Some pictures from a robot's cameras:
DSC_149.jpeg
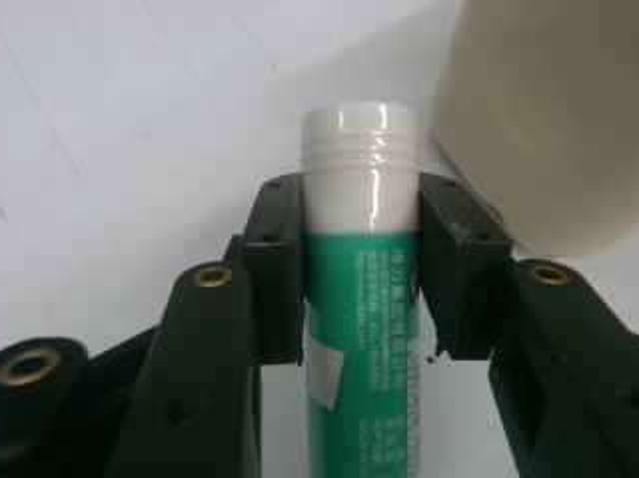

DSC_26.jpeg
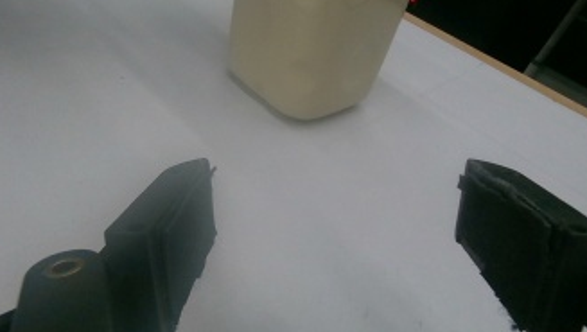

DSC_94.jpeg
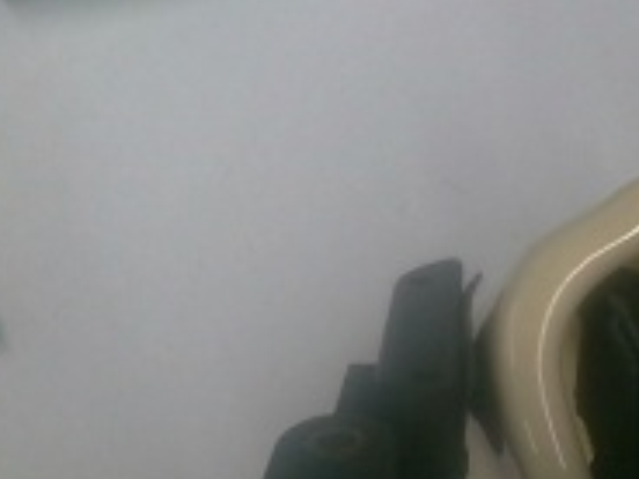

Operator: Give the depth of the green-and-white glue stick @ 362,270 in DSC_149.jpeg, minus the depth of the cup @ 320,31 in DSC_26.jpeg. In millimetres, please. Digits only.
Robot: -105
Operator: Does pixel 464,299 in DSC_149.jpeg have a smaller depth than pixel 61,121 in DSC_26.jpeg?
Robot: yes
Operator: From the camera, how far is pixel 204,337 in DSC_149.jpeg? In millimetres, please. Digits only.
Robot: 64
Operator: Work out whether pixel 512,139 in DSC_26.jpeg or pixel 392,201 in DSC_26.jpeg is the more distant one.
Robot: pixel 512,139 in DSC_26.jpeg
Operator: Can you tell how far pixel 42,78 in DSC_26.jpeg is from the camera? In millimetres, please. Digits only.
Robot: 219
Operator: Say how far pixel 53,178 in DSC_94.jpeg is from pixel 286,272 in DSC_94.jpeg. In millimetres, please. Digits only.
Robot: 61
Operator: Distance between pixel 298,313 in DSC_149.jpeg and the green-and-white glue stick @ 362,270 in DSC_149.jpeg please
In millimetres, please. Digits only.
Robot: 17
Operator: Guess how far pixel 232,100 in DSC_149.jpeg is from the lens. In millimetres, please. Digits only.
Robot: 185
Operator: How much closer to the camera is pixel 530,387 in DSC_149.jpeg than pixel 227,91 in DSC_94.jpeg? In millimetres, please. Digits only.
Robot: 130
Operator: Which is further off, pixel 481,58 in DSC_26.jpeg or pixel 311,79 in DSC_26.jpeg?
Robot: pixel 481,58 in DSC_26.jpeg
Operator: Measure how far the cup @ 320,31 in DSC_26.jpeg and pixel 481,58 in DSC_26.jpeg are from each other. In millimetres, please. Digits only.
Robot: 357
